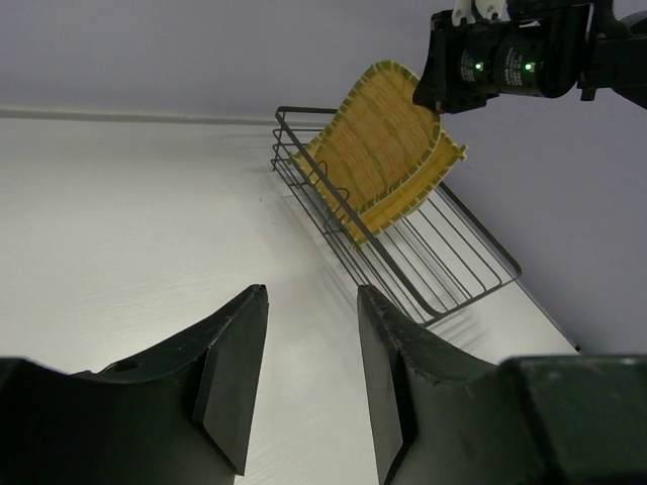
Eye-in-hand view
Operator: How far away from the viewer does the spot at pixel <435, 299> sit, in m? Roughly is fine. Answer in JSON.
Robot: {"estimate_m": 0.65}
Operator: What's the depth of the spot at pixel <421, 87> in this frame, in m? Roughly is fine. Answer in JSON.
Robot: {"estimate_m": 0.47}
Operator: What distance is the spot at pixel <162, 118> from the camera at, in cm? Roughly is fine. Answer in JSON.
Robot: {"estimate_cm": 66}
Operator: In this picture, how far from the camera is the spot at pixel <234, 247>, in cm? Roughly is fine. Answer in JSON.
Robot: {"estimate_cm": 54}
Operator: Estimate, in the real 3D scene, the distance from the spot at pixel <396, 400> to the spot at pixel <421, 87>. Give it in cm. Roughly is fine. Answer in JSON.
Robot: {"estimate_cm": 47}
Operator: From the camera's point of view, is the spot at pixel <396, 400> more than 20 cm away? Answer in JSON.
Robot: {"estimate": false}
